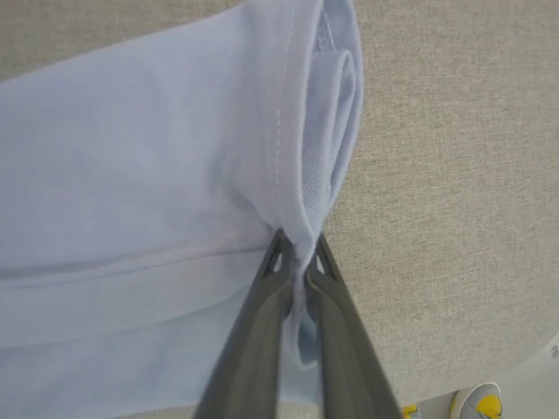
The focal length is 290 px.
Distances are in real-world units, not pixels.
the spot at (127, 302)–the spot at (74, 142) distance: 73 mm.
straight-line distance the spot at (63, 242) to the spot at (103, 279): 24 mm.
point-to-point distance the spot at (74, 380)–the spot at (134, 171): 100 mm.
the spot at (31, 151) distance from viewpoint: 118 mm.
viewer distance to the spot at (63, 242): 128 mm.
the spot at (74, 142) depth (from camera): 119 mm.
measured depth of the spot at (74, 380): 131 mm.
